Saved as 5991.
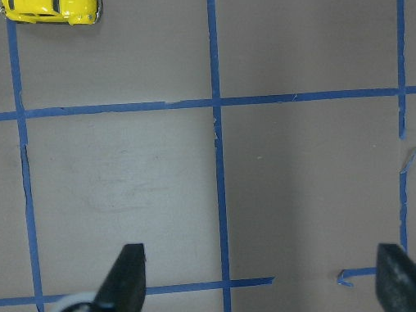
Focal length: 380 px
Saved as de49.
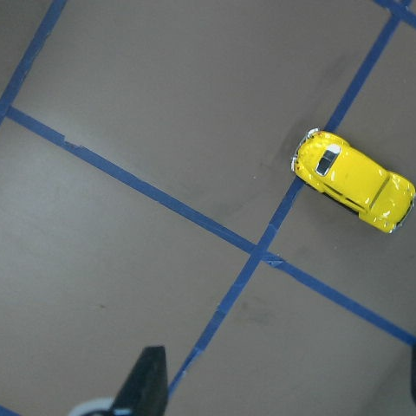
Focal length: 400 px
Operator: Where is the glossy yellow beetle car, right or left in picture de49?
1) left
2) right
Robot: 2
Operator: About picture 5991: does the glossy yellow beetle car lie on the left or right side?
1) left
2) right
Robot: 1
